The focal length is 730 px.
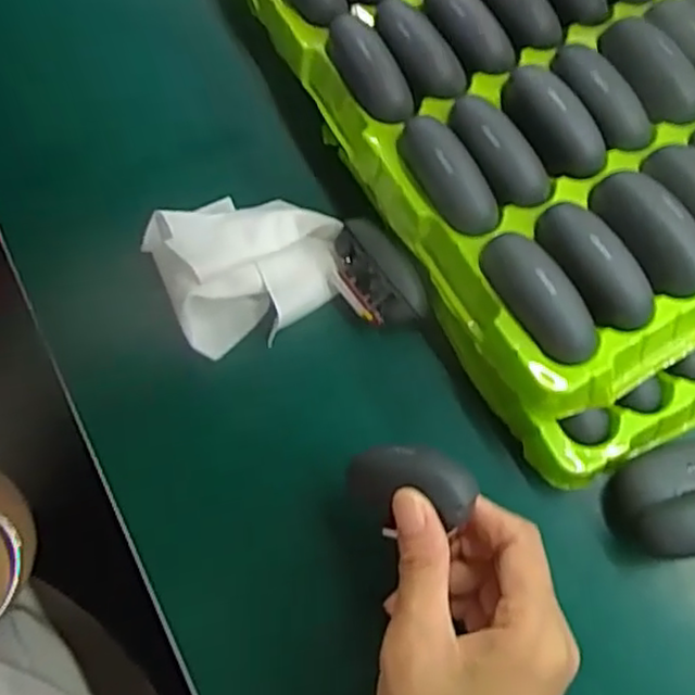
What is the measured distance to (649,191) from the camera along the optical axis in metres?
0.31

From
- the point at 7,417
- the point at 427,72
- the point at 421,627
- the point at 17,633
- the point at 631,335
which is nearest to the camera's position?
the point at 421,627

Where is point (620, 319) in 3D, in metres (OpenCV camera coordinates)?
(0.120, -0.012, 0.310)

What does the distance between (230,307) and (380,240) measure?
8.7cm

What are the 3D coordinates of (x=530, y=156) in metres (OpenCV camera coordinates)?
(0.087, -0.091, 0.335)

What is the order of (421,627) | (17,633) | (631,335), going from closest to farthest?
(421,627)
(631,335)
(17,633)

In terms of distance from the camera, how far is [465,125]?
34.1 centimetres

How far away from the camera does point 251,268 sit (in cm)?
38.8

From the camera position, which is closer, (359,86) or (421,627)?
(421,627)

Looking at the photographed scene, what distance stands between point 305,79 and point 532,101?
0.420 ft

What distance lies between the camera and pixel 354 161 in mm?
379

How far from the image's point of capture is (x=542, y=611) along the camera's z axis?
271 millimetres

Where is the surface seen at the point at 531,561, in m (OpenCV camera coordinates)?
(0.072, 0.083, 0.284)

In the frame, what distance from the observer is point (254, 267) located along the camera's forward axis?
38.8 centimetres

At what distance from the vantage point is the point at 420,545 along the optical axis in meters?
0.29

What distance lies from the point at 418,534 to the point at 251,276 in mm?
166

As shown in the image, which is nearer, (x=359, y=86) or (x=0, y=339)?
(x=359, y=86)

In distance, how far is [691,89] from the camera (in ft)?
1.11

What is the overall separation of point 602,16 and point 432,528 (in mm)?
277

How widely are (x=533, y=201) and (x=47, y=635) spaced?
0.38 meters

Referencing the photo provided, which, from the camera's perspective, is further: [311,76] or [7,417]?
[7,417]

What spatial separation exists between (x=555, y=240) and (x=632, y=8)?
16.1 cm

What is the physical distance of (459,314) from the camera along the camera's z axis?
348 millimetres
